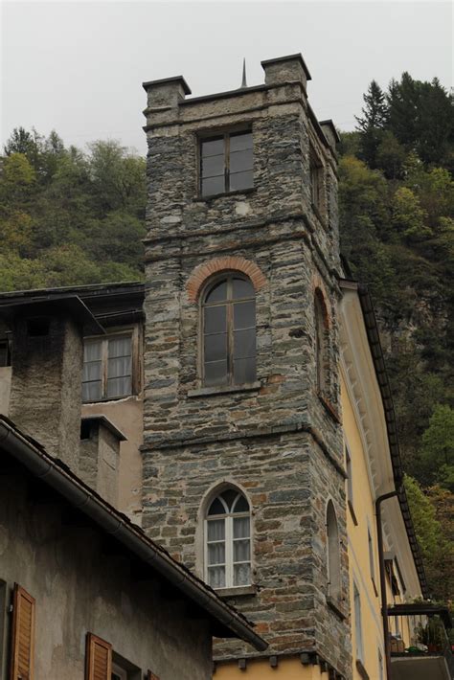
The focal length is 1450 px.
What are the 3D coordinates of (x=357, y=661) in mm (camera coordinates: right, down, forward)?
(2009, 4937, 22219)

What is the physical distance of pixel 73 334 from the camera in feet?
42.4

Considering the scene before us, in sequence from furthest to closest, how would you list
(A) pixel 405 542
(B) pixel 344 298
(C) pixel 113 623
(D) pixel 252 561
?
(A) pixel 405 542
(B) pixel 344 298
(D) pixel 252 561
(C) pixel 113 623

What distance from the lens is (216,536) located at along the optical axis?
20328mm

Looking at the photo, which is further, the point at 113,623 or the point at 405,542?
the point at 405,542

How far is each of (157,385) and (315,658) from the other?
4.76 meters

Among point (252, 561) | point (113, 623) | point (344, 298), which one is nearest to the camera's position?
point (113, 623)

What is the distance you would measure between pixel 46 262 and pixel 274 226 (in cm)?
5434

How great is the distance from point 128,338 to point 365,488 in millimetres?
6930

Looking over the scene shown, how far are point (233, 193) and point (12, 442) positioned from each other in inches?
540

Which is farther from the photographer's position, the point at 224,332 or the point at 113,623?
the point at 224,332

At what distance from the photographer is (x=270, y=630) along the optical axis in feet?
63.2

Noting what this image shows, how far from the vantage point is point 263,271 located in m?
21.6

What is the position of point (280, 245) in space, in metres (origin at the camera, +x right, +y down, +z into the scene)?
(0.79, -1.41, 21.59)

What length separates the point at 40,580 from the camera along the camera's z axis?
9.88m

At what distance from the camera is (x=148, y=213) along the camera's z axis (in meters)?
22.5

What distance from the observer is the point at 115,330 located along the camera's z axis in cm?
2223

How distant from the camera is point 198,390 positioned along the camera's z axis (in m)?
21.2

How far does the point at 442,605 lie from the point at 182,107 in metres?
11.1

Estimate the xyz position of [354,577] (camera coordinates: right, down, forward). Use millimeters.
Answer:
(2046, 3793, 23141)

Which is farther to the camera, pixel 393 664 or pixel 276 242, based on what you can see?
pixel 393 664

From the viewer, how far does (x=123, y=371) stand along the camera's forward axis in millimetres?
21844

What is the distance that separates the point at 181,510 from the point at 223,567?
1.02m
